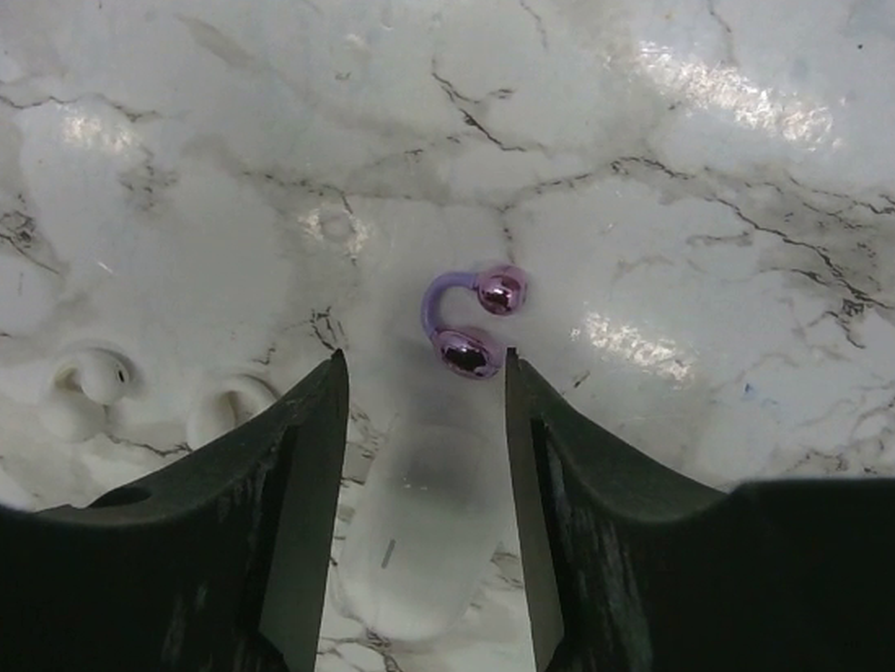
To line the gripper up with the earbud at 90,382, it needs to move 9.3 cm to the left.
